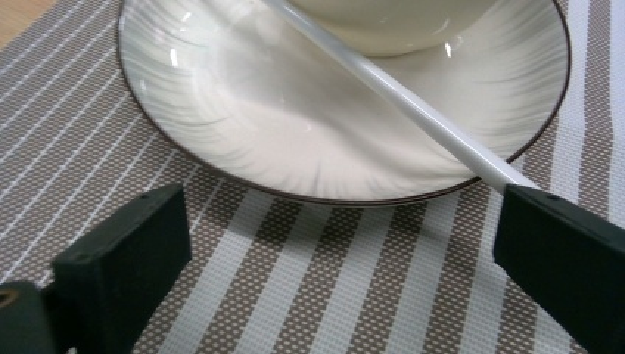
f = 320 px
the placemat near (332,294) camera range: 11.2 cm
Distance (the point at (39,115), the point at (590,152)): 24.5 cm
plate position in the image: (243,126)
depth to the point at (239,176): 9.8 cm
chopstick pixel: (411,111)
